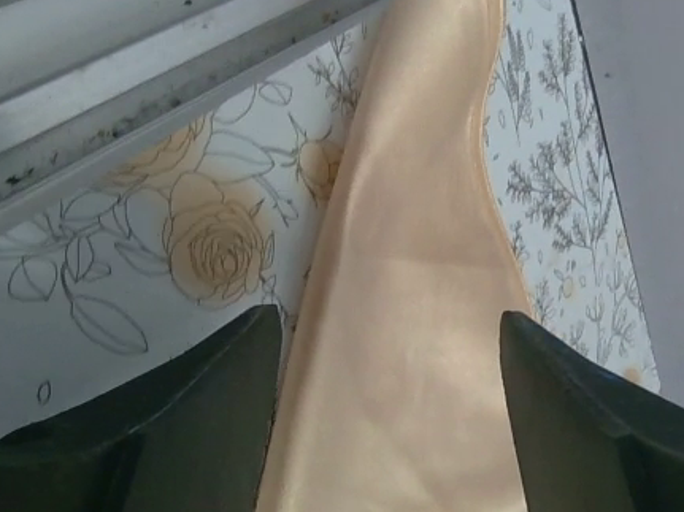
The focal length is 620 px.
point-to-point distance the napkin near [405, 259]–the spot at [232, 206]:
64mm
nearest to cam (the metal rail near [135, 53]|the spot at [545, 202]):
the metal rail near [135, 53]
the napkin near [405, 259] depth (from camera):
199mm
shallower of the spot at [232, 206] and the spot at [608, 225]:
the spot at [232, 206]
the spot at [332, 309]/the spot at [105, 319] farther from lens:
the spot at [332, 309]
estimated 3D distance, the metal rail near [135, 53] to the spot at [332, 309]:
85mm
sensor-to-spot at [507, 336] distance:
134mm
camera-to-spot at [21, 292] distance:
129mm
